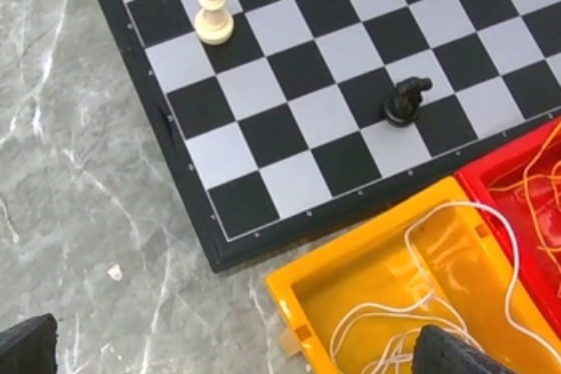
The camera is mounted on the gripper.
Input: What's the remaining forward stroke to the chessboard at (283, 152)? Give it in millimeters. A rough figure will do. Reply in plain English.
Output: 225 mm in the pointing direction.
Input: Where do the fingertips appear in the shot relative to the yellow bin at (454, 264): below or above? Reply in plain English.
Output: The fingertips appear below the yellow bin at (454, 264) in the shot.
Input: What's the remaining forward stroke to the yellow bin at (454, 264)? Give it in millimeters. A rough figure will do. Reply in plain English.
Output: 153 mm in the pointing direction.
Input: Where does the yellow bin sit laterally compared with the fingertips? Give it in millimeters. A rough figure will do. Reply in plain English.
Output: Close to 120 mm to the right.
